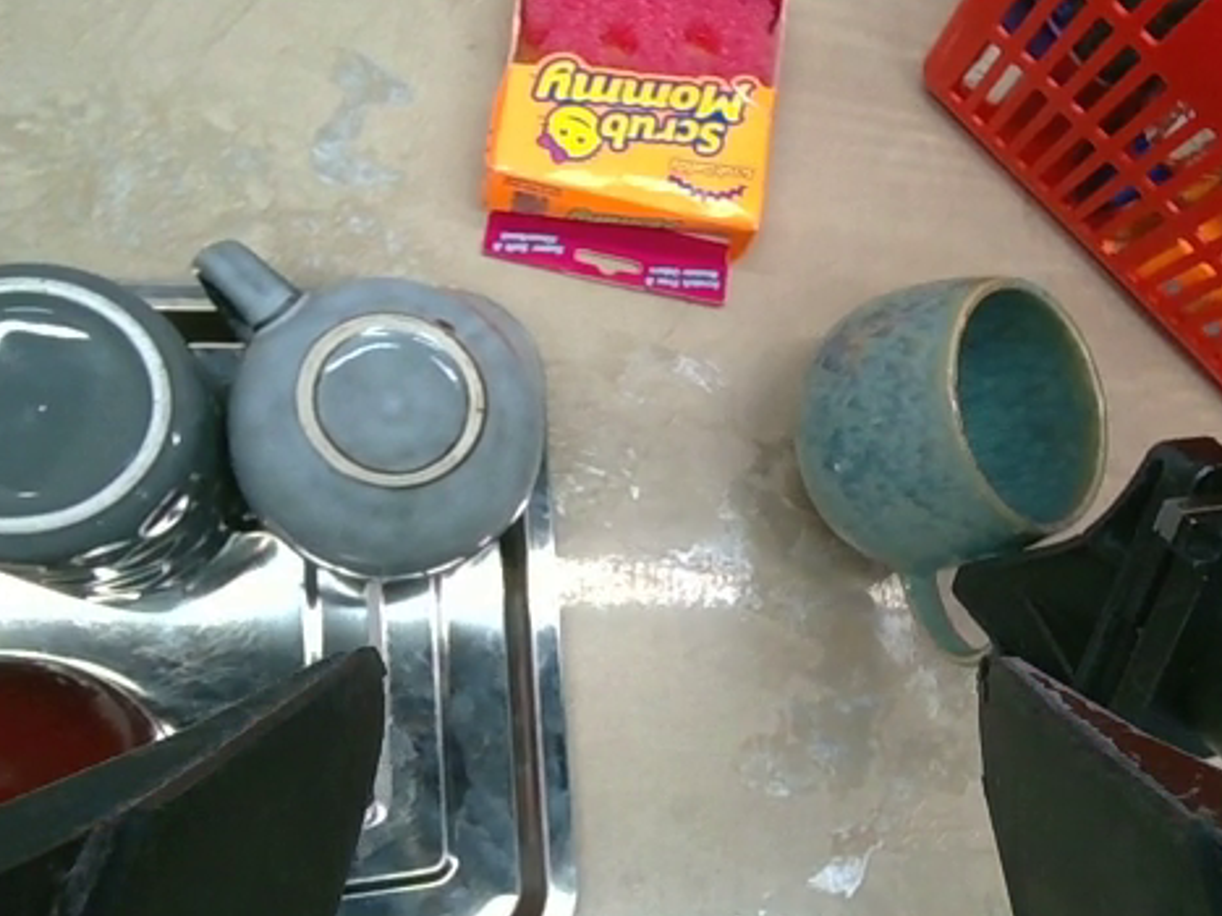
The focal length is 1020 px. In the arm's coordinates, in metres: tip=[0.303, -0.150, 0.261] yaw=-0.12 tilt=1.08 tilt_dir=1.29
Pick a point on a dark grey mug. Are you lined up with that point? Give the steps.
Dark grey mug: at (51, 425)
Spot straight below the gripper: (517, 714)
Error right in the image ≈ -0.135 m
Error up in the image ≈ 0.073 m
Image right, in the arm's axes = (cos(yaw), sin(yaw)) = (cos(-0.12), sin(-0.12)) = (0.993, -0.120)
Image up, in the arm's axes = (-sin(yaw), cos(yaw)) = (0.120, 0.993)
Move = error right × image right + error up × image up = -0.135 × (0.993, -0.120) + 0.073 × (0.120, 0.993) = (-0.125, 0.089) m
New position = tip + move = (0.303, -0.150) + (-0.125, 0.089) = (0.178, -0.061) m
Length of the move = √((-0.125)² + 0.089²) = 0.153 m
Lined up (within 0.02 m)? 0.153 ≥ 0.02, so no
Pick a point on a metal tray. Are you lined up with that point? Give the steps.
Metal tray: at (459, 904)
Spot straight below the gripper: (517, 714)
Error right in the image ≈ -0.018 m
Error up in the image ≈ -0.067 m
Image right, in the arm's axes = (cos(yaw), sin(yaw)) = (cos(-0.12), sin(-0.12)) = (0.993, -0.120)
Image up, in the arm's axes = (-sin(yaw), cos(yaw)) = (0.120, 0.993)
Move = error right × image right + error up × image up = -0.018 × (0.993, -0.120) + (-0.067) × (0.120, 0.993) = (-0.026, -0.064) m
New position = tip + move = (0.303, -0.150) + (-0.026, -0.064) = (0.277, -0.214) m
Length of the move = √((-0.026)² + (-0.064)²) = 0.069 m
Lined up (within 0.02 m)? 0.069 ≥ 0.02, so no
